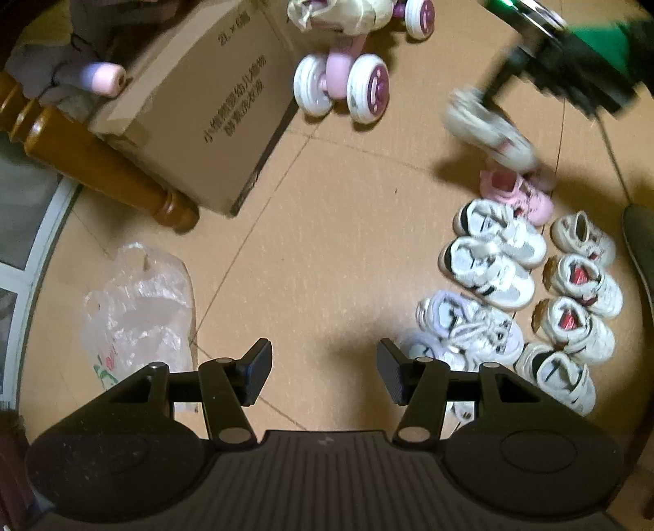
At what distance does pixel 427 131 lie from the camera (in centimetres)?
52.3

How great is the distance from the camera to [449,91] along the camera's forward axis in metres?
0.533

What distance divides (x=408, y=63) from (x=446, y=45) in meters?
0.137

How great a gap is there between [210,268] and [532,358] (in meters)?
0.590

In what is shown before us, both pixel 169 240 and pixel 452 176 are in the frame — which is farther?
pixel 169 240

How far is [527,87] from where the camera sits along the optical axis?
1.574 feet

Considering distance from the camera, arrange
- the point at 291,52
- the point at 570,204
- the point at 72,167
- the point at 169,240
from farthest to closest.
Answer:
the point at 169,240, the point at 291,52, the point at 570,204, the point at 72,167

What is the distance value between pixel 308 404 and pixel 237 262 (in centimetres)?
29.4

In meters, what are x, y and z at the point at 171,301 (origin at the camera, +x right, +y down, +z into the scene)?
(-0.302, 0.057, 0.549)

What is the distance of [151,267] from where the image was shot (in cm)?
55.7

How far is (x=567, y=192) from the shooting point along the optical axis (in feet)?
1.346

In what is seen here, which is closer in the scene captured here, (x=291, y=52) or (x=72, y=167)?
(x=72, y=167)

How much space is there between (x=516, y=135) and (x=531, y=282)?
210 millimetres

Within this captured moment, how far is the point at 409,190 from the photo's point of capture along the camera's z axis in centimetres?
50.5

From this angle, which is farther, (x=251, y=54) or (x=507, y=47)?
(x=507, y=47)

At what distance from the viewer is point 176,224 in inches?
23.25

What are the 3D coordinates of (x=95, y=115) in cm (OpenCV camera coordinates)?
(-43.6, -29.9, 40.3)

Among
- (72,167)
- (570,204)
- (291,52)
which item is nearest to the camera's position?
(72,167)

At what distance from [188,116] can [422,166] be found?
0.409 m

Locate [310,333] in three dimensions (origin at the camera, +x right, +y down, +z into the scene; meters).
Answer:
(-0.023, 0.099, 0.493)

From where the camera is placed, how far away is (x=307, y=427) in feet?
1.479

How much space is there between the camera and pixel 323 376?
46.6cm

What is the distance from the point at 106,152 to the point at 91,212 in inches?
26.35
